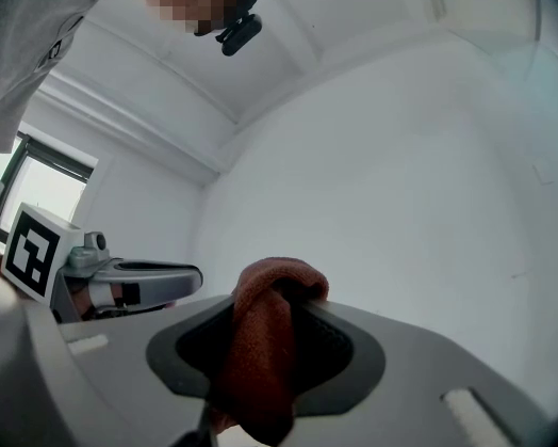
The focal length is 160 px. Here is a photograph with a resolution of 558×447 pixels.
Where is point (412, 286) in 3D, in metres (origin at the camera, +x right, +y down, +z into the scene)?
(0.407, 0.191, 0.399)

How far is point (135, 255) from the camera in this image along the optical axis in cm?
107.7

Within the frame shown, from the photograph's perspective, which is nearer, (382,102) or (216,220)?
(382,102)

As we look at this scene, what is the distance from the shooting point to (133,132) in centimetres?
87.9

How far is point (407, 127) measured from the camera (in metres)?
0.518

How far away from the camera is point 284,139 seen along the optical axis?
1.038m

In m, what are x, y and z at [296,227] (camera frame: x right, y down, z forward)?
(0.083, 0.020, 0.755)

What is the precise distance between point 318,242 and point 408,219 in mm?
344

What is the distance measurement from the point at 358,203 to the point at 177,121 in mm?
1974

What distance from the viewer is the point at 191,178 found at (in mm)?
1509

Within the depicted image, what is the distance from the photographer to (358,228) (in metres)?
0.570

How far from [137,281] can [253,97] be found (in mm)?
2570

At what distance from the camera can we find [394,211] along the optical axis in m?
0.500

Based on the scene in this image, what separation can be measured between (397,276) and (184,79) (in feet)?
9.106

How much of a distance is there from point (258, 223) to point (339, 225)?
18.73 inches

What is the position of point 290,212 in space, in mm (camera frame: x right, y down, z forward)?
(57, -54, 808)

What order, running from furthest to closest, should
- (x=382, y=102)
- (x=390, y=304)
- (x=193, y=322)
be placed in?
(x=382, y=102), (x=390, y=304), (x=193, y=322)

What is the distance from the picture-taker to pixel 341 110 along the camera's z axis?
78.1 centimetres

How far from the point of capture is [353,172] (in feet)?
2.113

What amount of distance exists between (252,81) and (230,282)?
7.696 feet

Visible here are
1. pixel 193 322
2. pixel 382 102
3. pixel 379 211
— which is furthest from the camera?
pixel 382 102

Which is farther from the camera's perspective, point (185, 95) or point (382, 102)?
point (185, 95)

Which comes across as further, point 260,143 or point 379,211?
point 260,143
